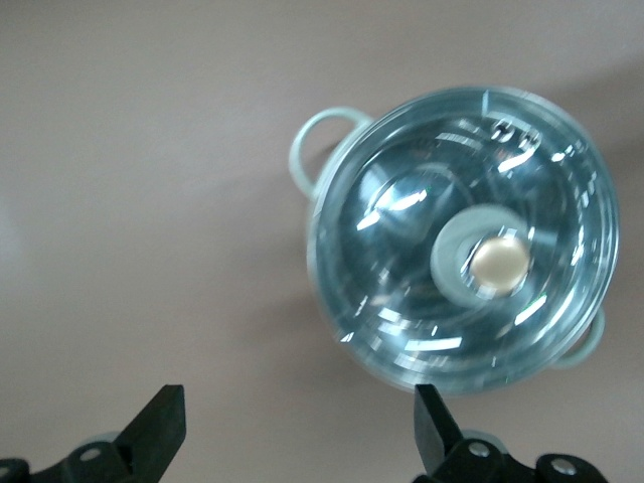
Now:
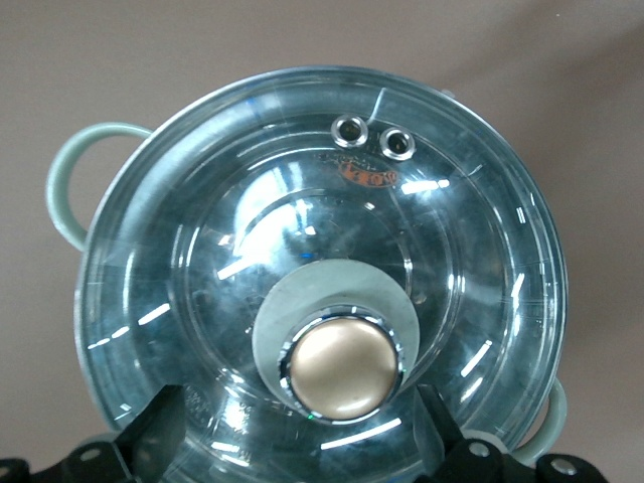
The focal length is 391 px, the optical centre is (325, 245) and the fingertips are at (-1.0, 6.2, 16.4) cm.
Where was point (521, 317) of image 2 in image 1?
[585, 246]
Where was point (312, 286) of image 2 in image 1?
[474, 220]
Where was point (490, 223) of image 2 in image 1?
[565, 196]
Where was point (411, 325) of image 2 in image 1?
[527, 245]
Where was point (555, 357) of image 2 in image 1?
[605, 288]
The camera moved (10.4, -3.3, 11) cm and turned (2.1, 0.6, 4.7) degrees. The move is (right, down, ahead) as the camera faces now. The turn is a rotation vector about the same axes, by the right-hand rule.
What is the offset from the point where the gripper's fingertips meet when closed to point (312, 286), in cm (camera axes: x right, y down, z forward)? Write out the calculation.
Match in image 1: (474, 220)
Lens distortion: small
Without the rotation = (474, 220) rotated by (-2.1, -0.6, -4.7) degrees = (467, 223)
Disparity in x = 467 - 312 = 155 px
Pixels from centre = 467 - 325 = 142 px
Depth = (focal length × move right - pixels from centre × move ahead) / disparity = (391 × 10.4 - 142 × 11) / 155 = (4066.4 - 1562) / 155 = 2504.4 / 155 = 16.2 cm
Right of the camera = (x - centre x) × depth / focal length = (312 - 325) × 16.2 / 391 = -0.5 cm
Down from the camera = (y - centre y) × depth / focal length = (286 - 245) × 16.2 / 391 = 1.7 cm
From the fingertips = (right, down, depth) - fingertips = (-0.5, 1.7, 16.2) - (-1.0, 6.2, 16.4) = (0.5, -4.5, -0.2) cm
Between the fingers? no
